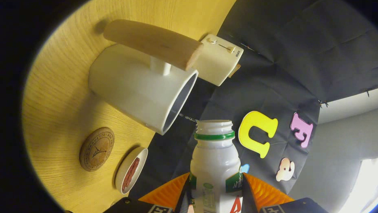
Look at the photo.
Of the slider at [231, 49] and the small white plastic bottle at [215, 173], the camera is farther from the slider.
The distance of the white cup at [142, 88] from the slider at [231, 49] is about 376 mm.
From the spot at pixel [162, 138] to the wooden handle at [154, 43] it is 699 mm.
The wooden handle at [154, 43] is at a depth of 58 mm.
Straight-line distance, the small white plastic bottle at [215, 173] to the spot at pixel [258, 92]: 796 mm.
